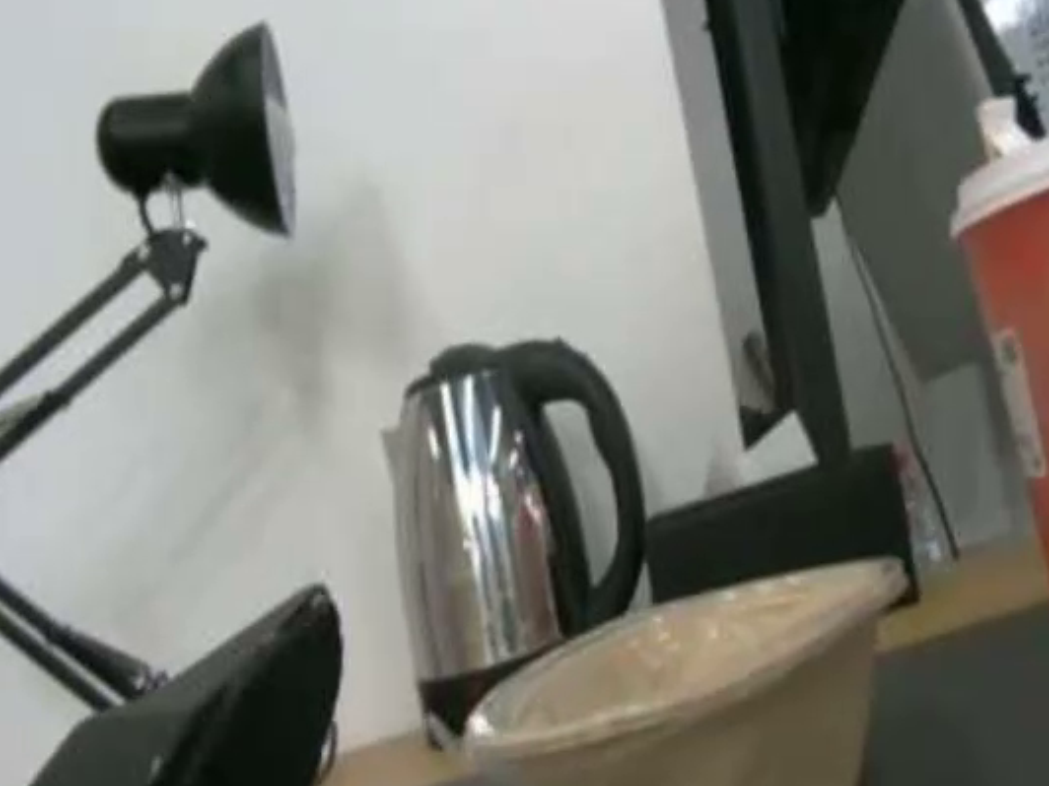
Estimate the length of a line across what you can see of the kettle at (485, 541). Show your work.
True size ≈ 19.7 cm
Opposite edges: (399, 550), (644, 526)
Size in pixels = √((644 - 399)² + (550 - 526)²) = 246 px
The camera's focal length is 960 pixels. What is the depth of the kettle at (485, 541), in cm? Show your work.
Depth = focal length · true size / size in pixels = 960 · 19.7 / 246 = 76.9 cm
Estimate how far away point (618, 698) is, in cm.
40.3
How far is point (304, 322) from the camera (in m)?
0.907
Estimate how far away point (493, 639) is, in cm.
74.7
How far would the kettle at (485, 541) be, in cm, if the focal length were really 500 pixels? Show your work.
Depth = focal length · true size / size in pixels = 500 · 19.7 / 246 = 40.0 cm
